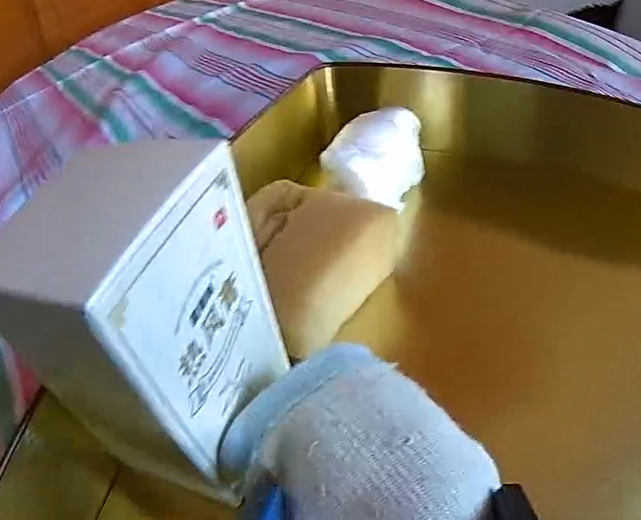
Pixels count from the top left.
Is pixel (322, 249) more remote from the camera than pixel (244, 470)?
Yes.
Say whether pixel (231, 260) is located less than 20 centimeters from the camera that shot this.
Yes.
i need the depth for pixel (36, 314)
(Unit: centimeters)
8.6
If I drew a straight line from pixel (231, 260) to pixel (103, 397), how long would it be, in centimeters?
4.4
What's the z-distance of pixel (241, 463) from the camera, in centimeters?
12.2
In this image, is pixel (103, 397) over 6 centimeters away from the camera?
Yes.
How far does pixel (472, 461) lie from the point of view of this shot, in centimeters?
10.3
